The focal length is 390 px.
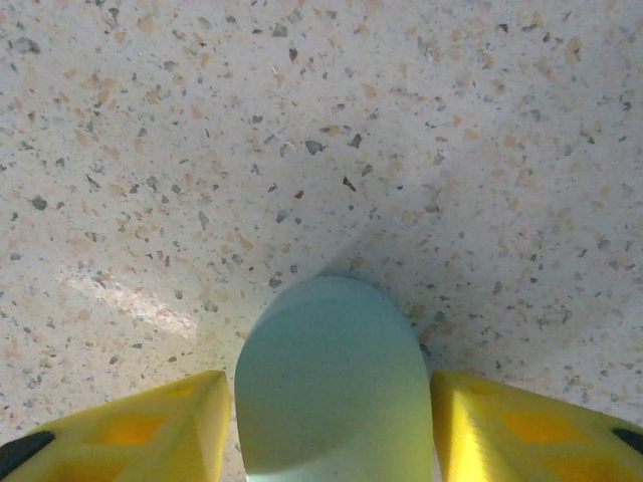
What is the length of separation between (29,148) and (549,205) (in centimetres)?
12.7

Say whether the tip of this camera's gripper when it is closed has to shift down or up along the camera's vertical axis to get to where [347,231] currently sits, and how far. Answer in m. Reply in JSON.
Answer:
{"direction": "up", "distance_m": 0.038}

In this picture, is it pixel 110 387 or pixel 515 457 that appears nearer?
pixel 515 457

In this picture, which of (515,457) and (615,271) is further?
(615,271)

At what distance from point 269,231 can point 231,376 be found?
41 millimetres

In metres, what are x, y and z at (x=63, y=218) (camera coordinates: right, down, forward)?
(-0.066, -0.007, 0.099)

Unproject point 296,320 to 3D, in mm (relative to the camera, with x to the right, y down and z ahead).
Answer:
(-5, 14, 74)

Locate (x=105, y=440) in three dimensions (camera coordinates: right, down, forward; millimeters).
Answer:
(-38, 35, 69)

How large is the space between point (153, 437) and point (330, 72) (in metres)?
0.081

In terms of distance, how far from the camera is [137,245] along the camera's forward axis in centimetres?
9.9

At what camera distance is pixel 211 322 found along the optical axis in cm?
10.3

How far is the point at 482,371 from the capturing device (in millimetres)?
102

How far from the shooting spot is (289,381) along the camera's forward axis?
7.4cm

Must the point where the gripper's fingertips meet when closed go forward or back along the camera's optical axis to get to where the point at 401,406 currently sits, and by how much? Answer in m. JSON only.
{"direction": "back", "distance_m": 0.019}

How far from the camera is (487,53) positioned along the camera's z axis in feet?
0.287

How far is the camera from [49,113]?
0.094m

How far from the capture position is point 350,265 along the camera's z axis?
98mm

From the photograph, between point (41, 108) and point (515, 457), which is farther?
point (41, 108)

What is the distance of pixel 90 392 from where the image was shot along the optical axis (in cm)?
10.8

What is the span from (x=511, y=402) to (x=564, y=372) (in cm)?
4.1

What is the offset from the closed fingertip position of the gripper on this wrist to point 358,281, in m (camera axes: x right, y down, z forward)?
(0.007, -0.026, 0.002)

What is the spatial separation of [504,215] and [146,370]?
0.101 meters

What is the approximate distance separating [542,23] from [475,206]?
0.138 feet

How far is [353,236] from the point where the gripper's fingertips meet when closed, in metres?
0.037

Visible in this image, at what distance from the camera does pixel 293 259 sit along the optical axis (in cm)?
9.8
